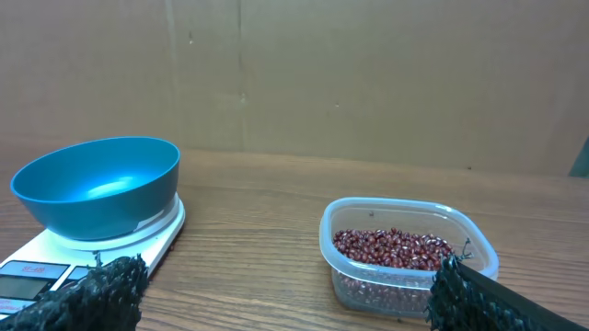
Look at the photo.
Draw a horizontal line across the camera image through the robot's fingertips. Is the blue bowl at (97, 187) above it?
yes
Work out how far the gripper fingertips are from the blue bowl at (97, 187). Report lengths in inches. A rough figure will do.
16
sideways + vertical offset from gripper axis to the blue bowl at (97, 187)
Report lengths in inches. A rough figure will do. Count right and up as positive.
[-10, -5]
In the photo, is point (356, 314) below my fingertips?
yes
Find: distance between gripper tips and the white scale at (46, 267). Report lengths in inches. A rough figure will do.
13
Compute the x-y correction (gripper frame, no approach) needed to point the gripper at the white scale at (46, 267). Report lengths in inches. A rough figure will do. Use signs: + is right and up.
[-10, -6]
